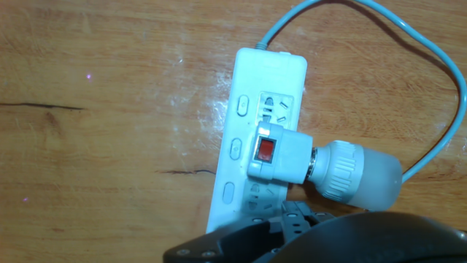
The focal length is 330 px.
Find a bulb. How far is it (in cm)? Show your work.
Location: (355, 172)
Edges: (311, 164), (400, 186)
Span in pixels = √((400 − 311)² + (186 − 164)²) = 92 px
True span ≈ 7.1 cm
Distance = focal length × true span / span in pixels = 330 × 7.1 / 92 = 25.5 cm
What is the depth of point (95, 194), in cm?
34.6
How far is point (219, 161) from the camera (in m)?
0.316
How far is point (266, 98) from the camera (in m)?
0.317
